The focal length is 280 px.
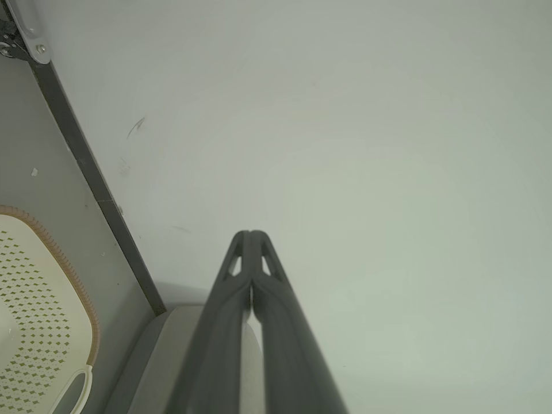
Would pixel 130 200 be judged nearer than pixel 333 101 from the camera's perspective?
No

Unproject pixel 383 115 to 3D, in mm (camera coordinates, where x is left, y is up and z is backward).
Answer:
(-149, 128, -402)

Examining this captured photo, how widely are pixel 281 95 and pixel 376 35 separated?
14.2 cm

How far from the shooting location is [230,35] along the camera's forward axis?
1.230 ft

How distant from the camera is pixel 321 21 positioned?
354 mm

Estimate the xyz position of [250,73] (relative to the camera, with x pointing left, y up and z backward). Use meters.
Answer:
(0.037, 0.191, -0.397)

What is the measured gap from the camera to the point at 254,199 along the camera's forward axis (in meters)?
0.503

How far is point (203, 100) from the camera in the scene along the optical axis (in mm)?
424

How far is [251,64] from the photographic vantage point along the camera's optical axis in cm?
39.0

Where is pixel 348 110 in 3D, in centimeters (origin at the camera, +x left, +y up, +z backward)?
(-10.2, 13.7, -40.6)

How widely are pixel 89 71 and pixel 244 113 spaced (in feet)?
0.866

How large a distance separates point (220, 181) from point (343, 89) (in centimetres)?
24.5

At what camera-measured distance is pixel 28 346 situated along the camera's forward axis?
15.08 inches

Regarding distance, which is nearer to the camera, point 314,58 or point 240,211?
point 314,58

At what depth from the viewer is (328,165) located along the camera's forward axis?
1.490 ft

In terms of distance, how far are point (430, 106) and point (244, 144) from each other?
0.879 feet

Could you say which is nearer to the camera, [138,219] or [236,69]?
[236,69]

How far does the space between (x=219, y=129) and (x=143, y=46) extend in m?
0.163

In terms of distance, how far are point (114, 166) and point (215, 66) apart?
0.889 feet

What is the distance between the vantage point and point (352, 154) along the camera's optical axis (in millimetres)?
439

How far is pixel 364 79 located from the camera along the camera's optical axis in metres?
0.383
